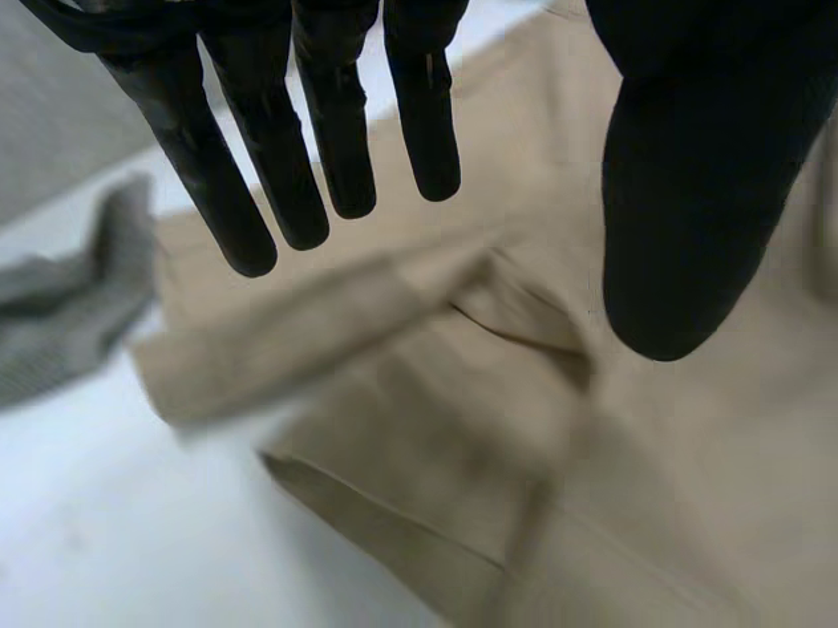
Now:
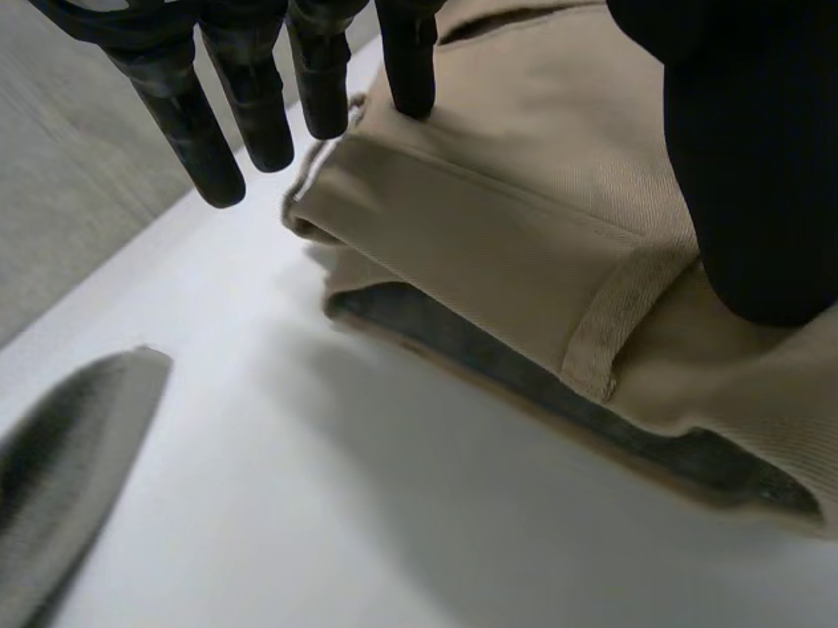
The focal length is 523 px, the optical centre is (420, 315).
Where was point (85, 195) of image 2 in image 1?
[131, 101]
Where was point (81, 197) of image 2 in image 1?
[128, 102]
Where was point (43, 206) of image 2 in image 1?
[98, 102]
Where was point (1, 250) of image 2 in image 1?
[63, 129]
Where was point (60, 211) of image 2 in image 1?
[110, 109]
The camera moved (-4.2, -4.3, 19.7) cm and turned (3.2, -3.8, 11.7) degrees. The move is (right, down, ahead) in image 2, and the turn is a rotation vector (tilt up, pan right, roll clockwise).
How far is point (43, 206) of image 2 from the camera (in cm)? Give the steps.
Match in image 1: (98, 102)
Lens distortion: small
With the camera's turn undone = (98, 102) rotated by (-3.2, 3.8, -11.7) degrees = (118, 204)
Disparity in x = 118 - 43 = 75 px
Pixels from centre = 118 - 420 = -302 px
Depth = (focal length · move right - pixels from centre · move ahead) / disparity = (523 · (-4.2) - (-302) · 19.7) / 75 = (-2196.6 - (-5949.4)) / 75 = 3752.8 / 75 = 50.0 cm
